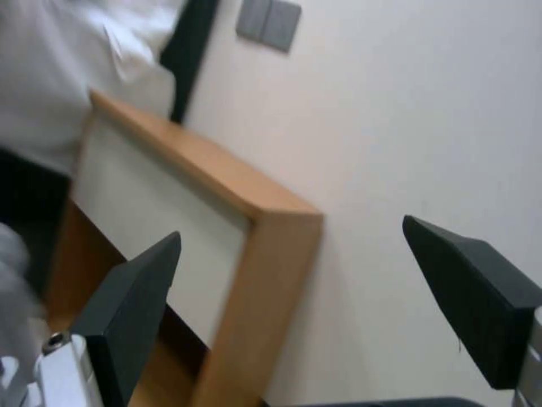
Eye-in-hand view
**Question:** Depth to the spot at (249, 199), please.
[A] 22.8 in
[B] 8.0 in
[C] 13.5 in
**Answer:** C

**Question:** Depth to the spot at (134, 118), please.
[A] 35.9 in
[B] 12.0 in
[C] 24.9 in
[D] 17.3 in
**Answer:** D

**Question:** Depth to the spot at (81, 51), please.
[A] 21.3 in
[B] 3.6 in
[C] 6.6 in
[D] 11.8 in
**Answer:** A

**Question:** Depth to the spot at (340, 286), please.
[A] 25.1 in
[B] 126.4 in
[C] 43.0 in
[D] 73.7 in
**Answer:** A

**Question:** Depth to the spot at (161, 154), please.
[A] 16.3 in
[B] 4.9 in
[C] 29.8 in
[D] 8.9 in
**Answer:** A

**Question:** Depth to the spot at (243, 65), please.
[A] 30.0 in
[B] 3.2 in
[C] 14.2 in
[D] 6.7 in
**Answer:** A

